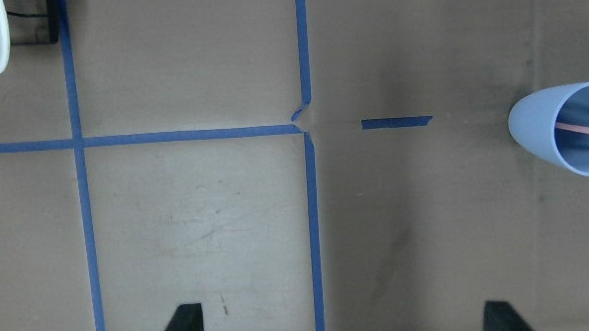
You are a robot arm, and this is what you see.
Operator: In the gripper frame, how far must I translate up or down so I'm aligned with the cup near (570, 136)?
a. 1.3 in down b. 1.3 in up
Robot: b
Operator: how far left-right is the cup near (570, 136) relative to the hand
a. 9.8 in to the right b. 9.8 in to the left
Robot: a
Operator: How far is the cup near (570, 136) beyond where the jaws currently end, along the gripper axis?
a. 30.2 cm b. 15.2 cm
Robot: a
